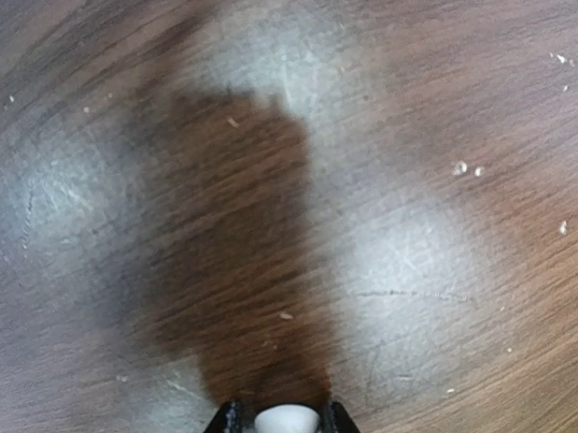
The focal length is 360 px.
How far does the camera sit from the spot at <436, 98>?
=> approx. 0.078 m
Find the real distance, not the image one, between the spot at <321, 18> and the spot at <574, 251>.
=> approx. 0.102 m
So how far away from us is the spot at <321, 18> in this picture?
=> approx. 0.072 m
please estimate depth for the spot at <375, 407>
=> approx. 0.095 m
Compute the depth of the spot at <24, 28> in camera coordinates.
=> approx. 0.065 m
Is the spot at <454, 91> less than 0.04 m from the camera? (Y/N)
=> N
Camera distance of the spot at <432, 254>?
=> approx. 0.086 m
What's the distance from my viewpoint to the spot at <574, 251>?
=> approx. 0.091 m
